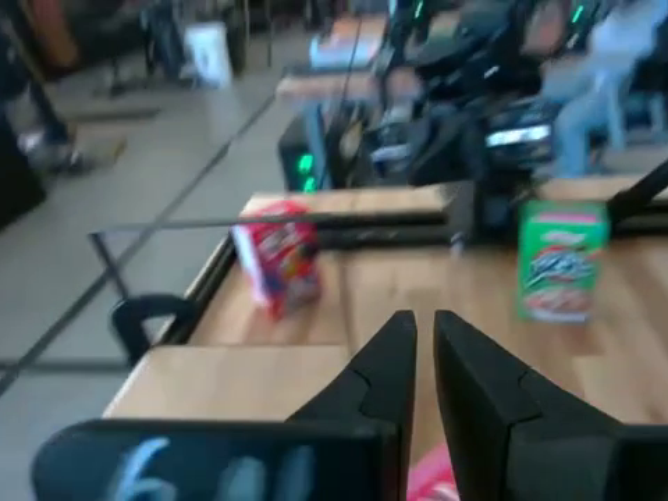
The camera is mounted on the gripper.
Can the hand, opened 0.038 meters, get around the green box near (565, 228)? Nope.
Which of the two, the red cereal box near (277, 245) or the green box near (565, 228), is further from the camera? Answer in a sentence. Comparing the red cereal box near (277, 245) with the green box near (565, 228), the object at greater depth is the red cereal box.
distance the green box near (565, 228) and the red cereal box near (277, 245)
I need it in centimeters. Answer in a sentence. The vector from the green box near (565, 228) to the red cereal box near (277, 245) has a length of 29.3 centimeters.
